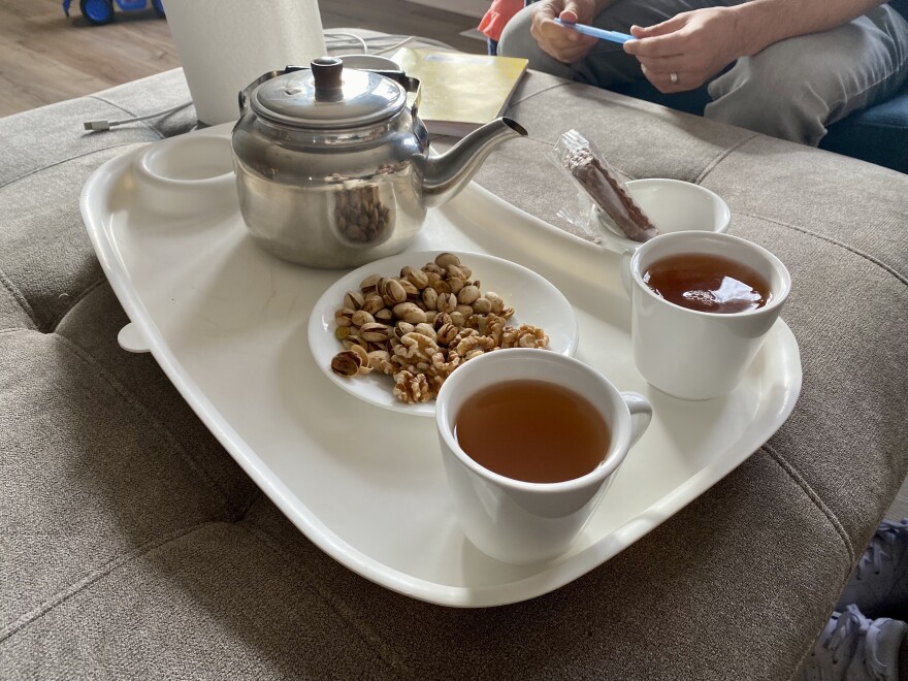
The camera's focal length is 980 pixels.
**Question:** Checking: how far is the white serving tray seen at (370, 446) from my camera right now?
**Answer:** 61.3 cm.

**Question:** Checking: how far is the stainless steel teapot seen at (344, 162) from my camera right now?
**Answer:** 69.8 cm.

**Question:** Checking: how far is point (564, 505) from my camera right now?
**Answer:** 49.8 cm.

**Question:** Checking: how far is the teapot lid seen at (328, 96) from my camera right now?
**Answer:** 69.5 cm.

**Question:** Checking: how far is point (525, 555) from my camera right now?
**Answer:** 52.9 cm.

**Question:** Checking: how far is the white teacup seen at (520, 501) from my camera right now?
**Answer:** 49.5 cm.

